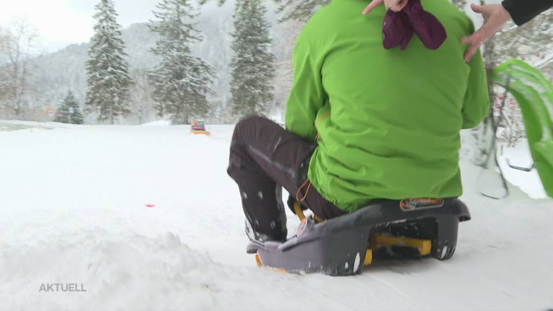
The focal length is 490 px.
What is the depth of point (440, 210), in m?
1.57
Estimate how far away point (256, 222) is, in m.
1.83
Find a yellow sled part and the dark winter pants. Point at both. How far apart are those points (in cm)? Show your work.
Yellow sled part: at (402, 243), depth ~ 167.6 cm
Dark winter pants: at (270, 173), depth ~ 171.1 cm
Gap across the image ~ 51.4 cm
Depth gap = 171.1 - 167.6 = 3.5 cm
Distance = sqrt(gap across the image**2 + depth gap**2) = sqrt(51.4**2 + 3.5**2) = 51.5 cm
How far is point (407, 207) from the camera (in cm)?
149.0
